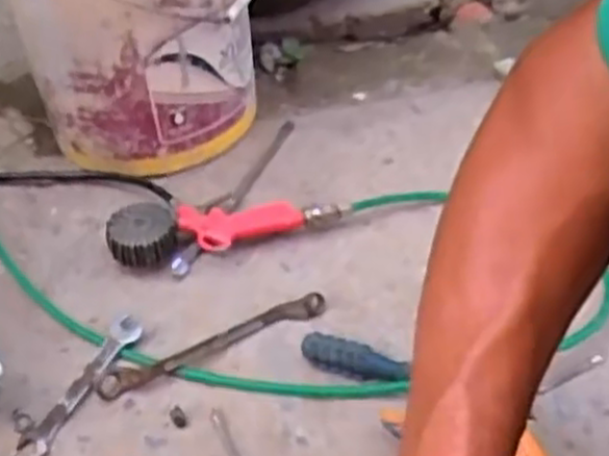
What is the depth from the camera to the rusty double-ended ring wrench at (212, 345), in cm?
75.8
